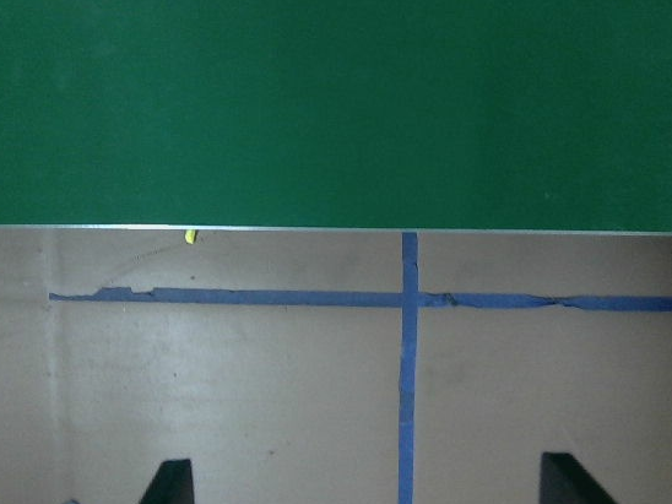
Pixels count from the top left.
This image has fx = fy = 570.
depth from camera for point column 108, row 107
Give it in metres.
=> 0.308 metres
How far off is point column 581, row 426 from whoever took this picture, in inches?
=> 15.1 inches
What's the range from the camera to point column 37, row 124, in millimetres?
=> 311 millimetres
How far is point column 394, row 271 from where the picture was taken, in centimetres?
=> 37.9 centimetres
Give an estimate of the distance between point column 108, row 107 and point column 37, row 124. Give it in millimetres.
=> 42 millimetres
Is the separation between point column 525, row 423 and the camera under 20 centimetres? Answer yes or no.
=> no
